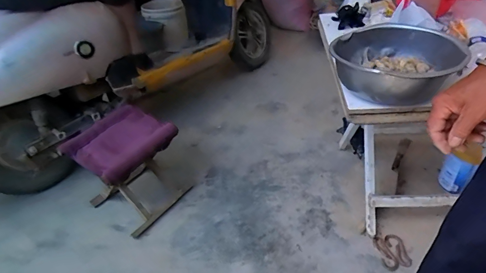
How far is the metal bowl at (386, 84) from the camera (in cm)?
68.7
